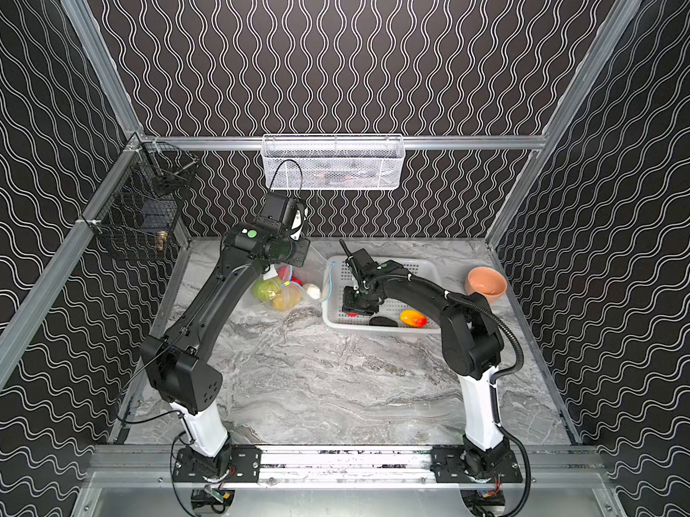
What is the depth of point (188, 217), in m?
1.20
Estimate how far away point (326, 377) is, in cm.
89.9
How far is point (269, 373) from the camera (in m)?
0.90
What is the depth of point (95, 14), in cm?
73.2
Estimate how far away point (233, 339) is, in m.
0.97
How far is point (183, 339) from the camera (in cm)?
45.7
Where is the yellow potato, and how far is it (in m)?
(289, 293), 0.786 m
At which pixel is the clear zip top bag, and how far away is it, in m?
(297, 284), 0.816 m
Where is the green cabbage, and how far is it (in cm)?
(263, 290), 99.6 cm
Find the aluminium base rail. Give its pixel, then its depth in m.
(565, 466), 0.772 m
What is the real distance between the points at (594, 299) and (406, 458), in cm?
59.7
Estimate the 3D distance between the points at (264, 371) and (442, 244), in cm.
78.7
